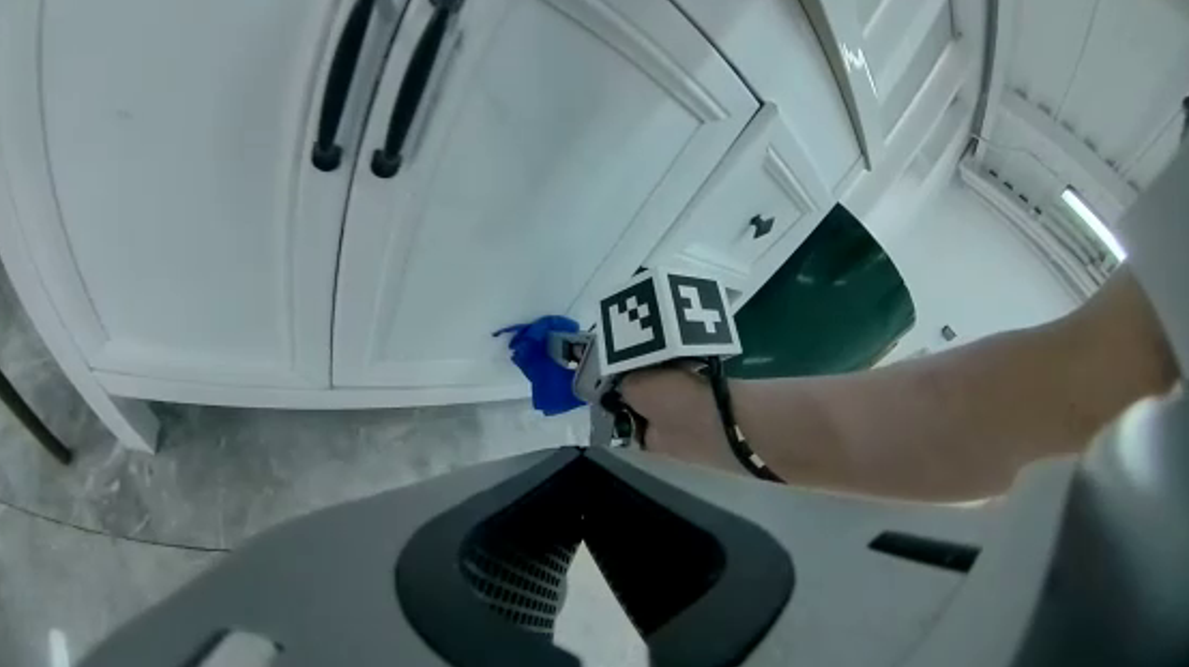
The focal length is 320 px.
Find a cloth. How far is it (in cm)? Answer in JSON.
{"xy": [539, 365], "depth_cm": 35.7}
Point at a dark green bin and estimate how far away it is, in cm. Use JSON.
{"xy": [835, 288], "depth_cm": 74.1}
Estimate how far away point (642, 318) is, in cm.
21.5
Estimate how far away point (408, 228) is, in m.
0.225
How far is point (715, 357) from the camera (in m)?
0.210
